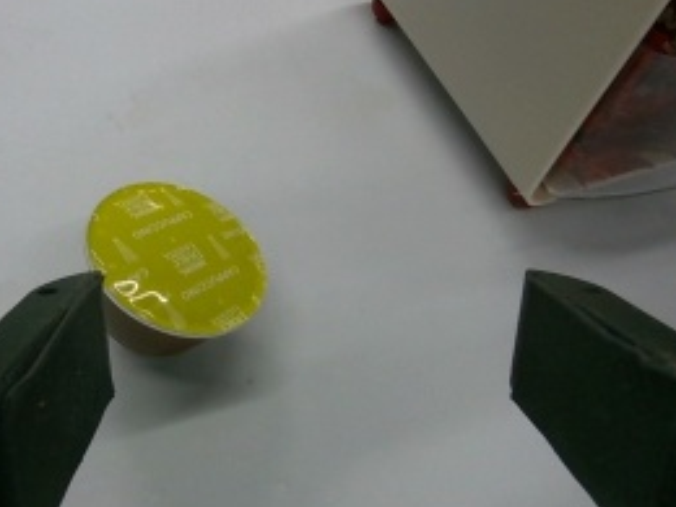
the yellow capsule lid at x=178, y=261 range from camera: 5.9 inches
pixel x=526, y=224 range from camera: 9.0 inches
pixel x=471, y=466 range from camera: 6.7 inches
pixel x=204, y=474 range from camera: 6.1 inches
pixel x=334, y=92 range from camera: 10.1 inches
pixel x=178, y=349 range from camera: 6.5 inches
